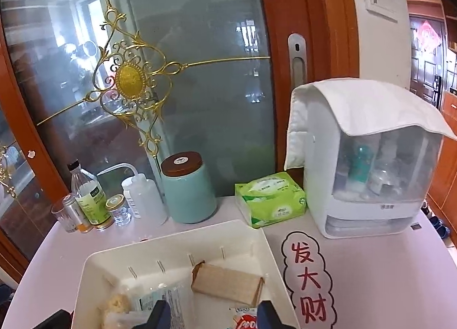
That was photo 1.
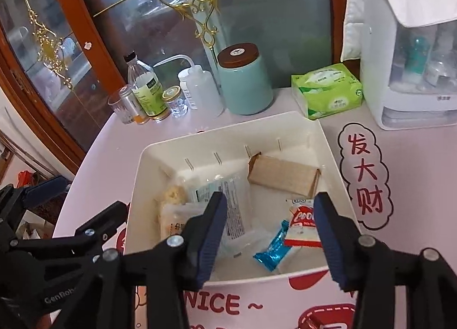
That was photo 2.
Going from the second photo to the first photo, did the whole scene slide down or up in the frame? down
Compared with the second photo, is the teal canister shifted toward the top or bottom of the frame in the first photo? bottom
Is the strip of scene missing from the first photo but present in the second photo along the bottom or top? bottom
